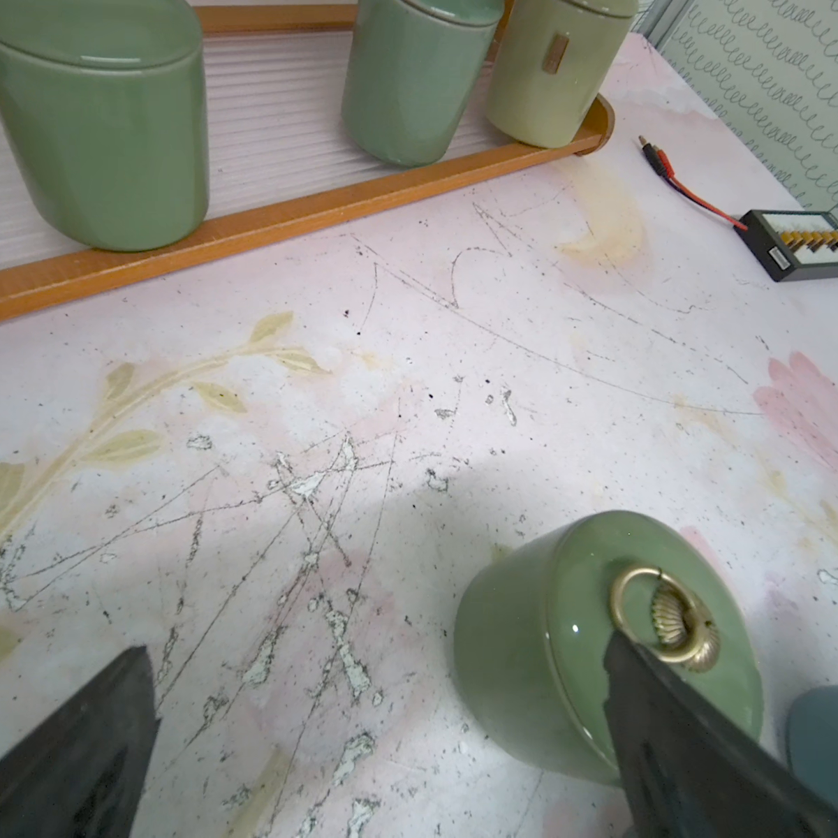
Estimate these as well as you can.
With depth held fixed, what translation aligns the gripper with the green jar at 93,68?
Translate 0.094 m to the left and 0.111 m up.
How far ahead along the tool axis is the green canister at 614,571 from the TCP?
Estimated 0.041 m.
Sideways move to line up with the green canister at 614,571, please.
Close to 0.068 m to the right.
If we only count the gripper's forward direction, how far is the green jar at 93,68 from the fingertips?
0.120 m ahead.
